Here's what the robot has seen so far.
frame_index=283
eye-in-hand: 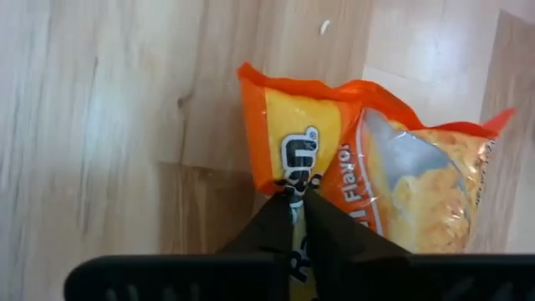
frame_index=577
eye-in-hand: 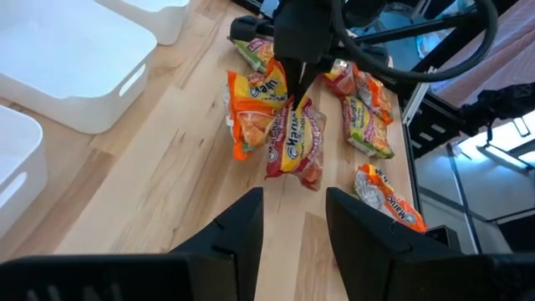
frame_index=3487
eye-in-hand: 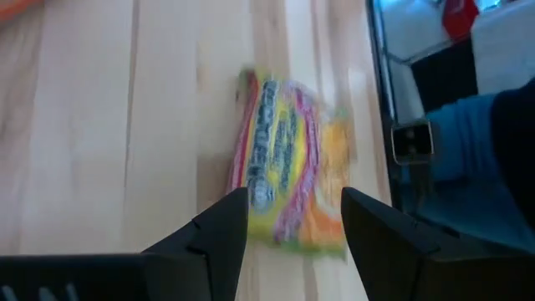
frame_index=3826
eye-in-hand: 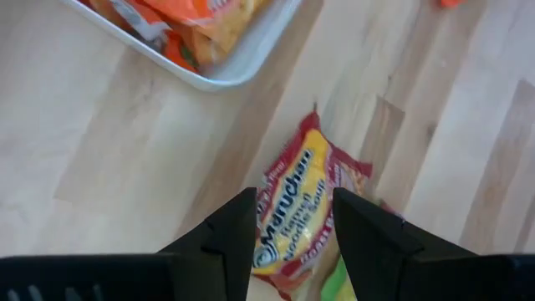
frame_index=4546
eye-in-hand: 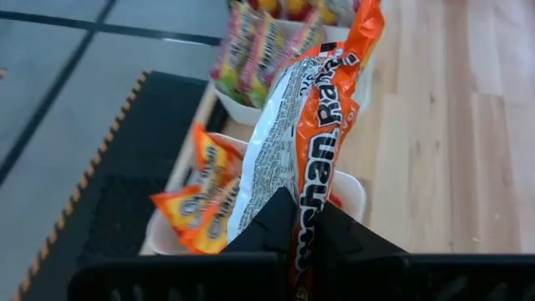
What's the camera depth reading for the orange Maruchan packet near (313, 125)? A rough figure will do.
87 millimetres.
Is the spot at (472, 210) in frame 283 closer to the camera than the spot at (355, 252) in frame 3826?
No.
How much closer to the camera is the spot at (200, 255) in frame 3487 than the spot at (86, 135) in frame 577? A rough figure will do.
272 millimetres.
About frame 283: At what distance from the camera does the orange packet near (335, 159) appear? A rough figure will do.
102 millimetres.
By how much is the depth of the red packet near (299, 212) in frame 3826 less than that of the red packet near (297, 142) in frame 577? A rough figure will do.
146 millimetres.
